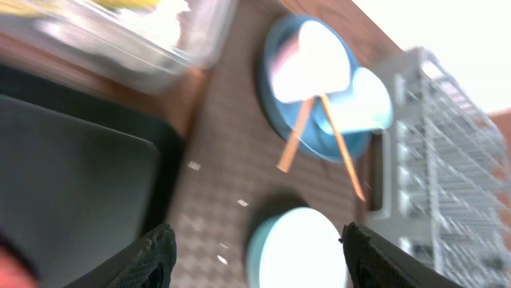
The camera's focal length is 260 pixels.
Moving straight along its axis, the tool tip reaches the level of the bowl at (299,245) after 15.5 centimeters.
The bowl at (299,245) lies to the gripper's right.
